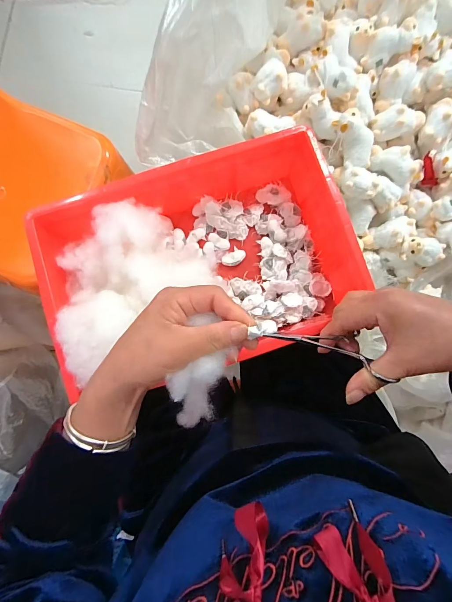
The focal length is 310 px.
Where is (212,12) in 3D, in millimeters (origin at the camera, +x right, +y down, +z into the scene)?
(-23, -484, 528)

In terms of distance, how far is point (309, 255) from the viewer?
43.7 centimetres

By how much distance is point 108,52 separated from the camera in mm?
1028

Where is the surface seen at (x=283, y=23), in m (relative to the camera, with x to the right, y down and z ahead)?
(0.142, -0.680, 0.770)

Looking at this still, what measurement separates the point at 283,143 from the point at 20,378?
1.963 feet

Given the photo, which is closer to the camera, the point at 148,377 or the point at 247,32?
the point at 148,377

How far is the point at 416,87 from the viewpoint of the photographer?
761 millimetres

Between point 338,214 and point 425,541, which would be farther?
point 338,214

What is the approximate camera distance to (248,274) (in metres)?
0.443

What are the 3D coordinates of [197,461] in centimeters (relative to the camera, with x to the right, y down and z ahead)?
(-3.6, 20.2, 39.6)

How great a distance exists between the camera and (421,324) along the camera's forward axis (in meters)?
0.251

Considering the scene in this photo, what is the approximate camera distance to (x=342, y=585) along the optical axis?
0.212 meters

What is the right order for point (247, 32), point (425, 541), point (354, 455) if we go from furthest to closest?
point (247, 32) > point (354, 455) > point (425, 541)

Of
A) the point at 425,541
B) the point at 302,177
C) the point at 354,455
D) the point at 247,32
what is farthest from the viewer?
the point at 247,32

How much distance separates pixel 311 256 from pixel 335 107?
54.3cm

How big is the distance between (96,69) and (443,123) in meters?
1.042

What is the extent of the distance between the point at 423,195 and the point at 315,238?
1.732ft

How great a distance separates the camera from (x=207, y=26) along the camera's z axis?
1.764 feet

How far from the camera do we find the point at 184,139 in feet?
2.218

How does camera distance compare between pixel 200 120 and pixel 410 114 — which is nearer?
pixel 200 120

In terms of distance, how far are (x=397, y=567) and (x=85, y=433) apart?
0.257 metres

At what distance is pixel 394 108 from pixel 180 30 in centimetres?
52.3

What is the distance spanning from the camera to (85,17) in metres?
0.964
